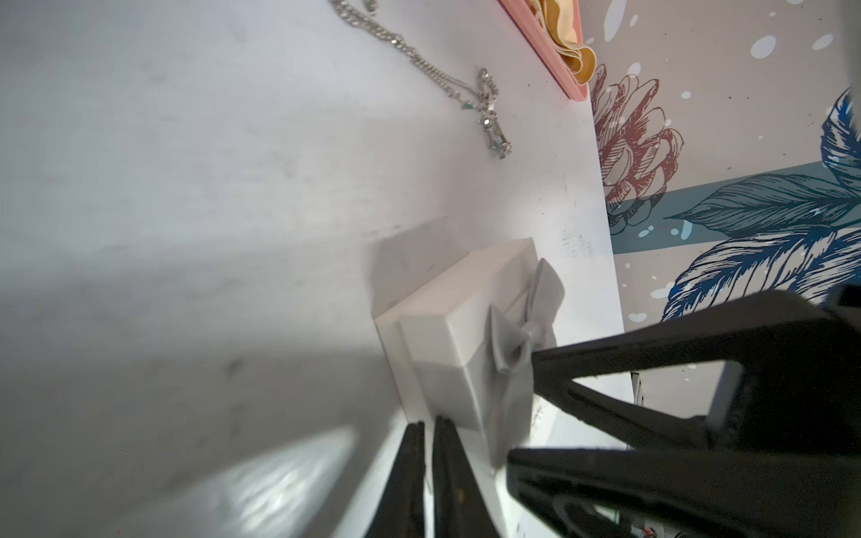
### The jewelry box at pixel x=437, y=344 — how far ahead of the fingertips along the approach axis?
5mm

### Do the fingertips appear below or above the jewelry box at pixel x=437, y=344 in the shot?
below

